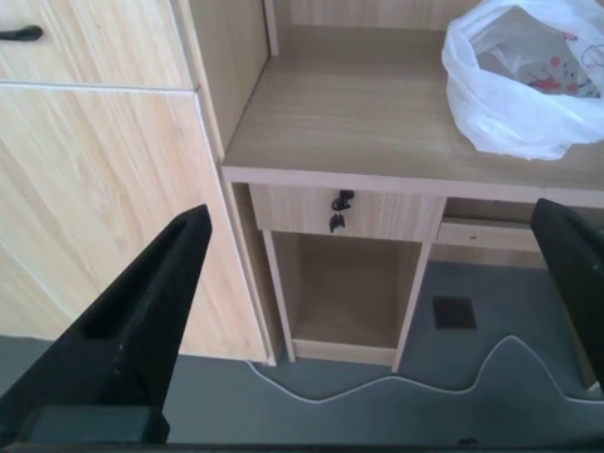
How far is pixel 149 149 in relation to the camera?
528 millimetres

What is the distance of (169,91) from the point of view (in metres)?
0.468

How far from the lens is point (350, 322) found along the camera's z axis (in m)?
0.938

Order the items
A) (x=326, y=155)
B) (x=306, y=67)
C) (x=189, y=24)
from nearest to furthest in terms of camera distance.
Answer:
1. (x=189, y=24)
2. (x=326, y=155)
3. (x=306, y=67)

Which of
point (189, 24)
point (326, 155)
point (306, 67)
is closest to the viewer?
point (189, 24)

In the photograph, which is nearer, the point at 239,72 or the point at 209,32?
the point at 209,32

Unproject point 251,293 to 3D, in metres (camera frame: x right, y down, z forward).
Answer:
(-0.089, 0.120, 0.743)

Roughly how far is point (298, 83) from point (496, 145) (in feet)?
1.039

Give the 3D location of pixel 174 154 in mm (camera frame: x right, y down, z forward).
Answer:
(-157, -90, 528)

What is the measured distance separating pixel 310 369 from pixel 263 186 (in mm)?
578

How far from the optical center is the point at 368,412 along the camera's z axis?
35.86 inches

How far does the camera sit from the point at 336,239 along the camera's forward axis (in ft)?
3.539

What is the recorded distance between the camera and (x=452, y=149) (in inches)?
21.29

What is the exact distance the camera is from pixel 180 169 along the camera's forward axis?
0.546 m

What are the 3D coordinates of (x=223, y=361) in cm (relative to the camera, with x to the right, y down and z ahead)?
(-18.7, 32.7, 100.9)

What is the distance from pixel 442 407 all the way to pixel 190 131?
2.613ft

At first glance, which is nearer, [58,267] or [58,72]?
[58,72]

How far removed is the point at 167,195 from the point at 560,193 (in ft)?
1.676

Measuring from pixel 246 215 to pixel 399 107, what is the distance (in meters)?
0.281

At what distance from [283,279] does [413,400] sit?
1.444ft

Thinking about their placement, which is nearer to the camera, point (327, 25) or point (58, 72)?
point (58, 72)

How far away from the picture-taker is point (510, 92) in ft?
1.581

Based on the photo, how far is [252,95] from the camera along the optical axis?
0.641 metres
